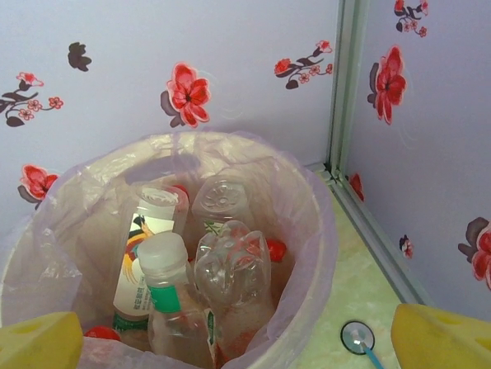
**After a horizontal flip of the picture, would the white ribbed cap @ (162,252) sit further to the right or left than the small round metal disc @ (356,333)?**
right

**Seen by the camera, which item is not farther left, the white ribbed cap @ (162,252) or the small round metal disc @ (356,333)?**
the small round metal disc

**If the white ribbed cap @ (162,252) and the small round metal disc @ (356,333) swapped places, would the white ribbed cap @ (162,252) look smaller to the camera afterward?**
yes

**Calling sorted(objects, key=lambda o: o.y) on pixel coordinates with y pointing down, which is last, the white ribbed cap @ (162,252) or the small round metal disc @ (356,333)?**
the small round metal disc

